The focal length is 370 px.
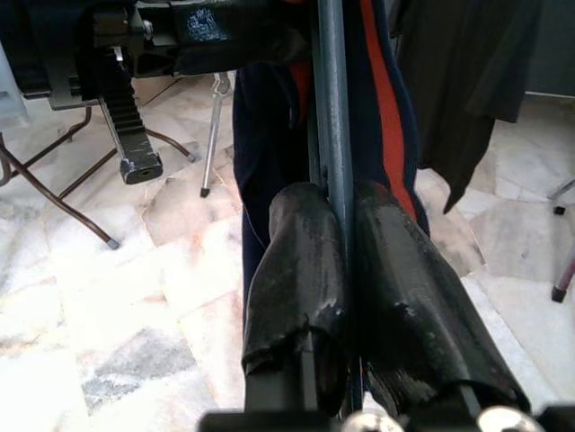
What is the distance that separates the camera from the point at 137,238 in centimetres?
116.9

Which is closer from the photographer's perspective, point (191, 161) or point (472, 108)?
point (472, 108)

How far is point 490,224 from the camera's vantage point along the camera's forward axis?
109.1 centimetres

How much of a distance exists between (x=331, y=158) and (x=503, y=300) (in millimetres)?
1019

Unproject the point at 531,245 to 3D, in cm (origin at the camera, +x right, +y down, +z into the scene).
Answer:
(68.1, 9.9, 102.6)

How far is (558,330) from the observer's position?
2.809 feet

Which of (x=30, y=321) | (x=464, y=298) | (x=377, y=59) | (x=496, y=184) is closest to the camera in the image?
(x=464, y=298)

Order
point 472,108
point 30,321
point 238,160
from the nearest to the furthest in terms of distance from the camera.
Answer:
point 238,160 → point 472,108 → point 30,321

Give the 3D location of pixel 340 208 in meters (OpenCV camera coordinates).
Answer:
(0.011, 0.000, 0.075)

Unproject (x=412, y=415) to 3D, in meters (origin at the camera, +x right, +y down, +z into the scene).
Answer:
(0.022, 0.036, 0.064)

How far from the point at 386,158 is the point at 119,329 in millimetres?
991

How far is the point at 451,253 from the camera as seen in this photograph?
3.374 ft

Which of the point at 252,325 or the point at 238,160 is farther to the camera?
the point at 238,160

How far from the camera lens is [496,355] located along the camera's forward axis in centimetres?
6.8

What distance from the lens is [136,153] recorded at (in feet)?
0.412

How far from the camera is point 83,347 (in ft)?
2.995

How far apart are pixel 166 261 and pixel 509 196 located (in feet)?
3.574

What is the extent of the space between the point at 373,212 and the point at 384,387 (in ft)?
0.109

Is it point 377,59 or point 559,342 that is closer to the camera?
point 377,59

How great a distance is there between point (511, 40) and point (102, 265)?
116.0cm

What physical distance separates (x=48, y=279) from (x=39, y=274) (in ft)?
0.153

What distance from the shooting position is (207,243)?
1128 millimetres

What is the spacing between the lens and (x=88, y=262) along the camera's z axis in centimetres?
111.4
